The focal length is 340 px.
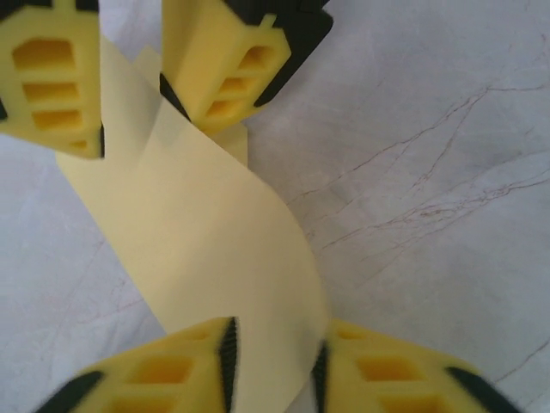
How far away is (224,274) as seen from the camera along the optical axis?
0.478ft

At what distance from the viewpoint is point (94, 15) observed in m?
0.061

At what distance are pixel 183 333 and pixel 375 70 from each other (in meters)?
0.124

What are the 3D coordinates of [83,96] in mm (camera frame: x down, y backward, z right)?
(-27, -80, -45)

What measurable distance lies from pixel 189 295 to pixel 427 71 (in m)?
0.137

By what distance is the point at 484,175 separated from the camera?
0.116 meters

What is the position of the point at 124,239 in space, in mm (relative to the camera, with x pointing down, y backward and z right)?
(17, -180, -78)

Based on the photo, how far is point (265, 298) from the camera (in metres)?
0.137

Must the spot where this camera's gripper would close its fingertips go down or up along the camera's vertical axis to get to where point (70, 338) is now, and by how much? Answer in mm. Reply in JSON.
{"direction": "down", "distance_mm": 38}

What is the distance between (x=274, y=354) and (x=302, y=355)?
0.44 inches

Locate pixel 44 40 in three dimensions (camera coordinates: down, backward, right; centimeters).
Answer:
(-3.6, -7.2, -4.8)

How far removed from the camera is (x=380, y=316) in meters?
0.122

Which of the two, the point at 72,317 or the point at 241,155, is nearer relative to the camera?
the point at 241,155

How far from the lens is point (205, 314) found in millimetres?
150

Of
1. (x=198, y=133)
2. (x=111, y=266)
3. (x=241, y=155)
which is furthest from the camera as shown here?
(x=111, y=266)

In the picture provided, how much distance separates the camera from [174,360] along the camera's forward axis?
0.229 ft

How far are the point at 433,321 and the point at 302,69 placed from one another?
11.7cm

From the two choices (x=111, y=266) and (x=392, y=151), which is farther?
(x=111, y=266)

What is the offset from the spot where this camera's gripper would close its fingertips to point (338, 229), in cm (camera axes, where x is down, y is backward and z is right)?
(-2.7, -4.2, 2.6)

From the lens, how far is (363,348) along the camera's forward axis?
0.233ft

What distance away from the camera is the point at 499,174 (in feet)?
0.375

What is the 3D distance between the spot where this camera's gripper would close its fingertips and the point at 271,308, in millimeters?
43

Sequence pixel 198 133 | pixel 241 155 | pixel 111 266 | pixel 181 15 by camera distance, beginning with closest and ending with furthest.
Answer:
pixel 181 15
pixel 198 133
pixel 241 155
pixel 111 266

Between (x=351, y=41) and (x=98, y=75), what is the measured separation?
11.1cm

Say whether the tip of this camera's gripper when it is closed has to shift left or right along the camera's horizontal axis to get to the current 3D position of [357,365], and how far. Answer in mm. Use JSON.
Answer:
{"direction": "right", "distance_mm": 17}

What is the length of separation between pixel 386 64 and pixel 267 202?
0.246 ft

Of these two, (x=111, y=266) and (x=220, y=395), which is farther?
(x=111, y=266)
